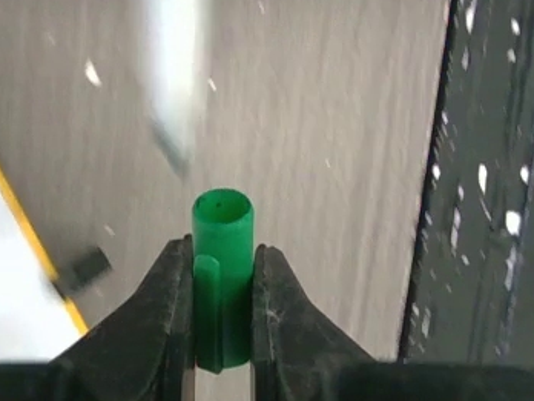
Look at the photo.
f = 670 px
Width-wise, the green-capped marker comes in at 0.010m.
Tip to tip, the green-capped marker measures about 0.035m.
Measured from the camera, the green-capped marker is 0.117m away.
